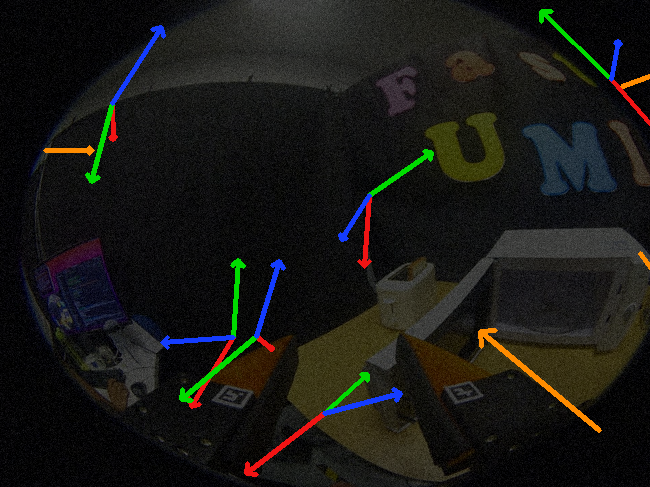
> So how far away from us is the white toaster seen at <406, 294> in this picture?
52.4 centimetres
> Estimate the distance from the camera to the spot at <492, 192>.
63.6 centimetres
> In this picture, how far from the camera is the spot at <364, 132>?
108.3 centimetres
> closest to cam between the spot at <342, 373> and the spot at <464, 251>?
the spot at <342, 373>
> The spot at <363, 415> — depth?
28.4 centimetres
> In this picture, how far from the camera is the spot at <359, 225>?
113.4 centimetres
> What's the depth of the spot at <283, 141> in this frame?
94.1 centimetres
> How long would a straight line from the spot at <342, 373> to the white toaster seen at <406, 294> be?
27.9 centimetres
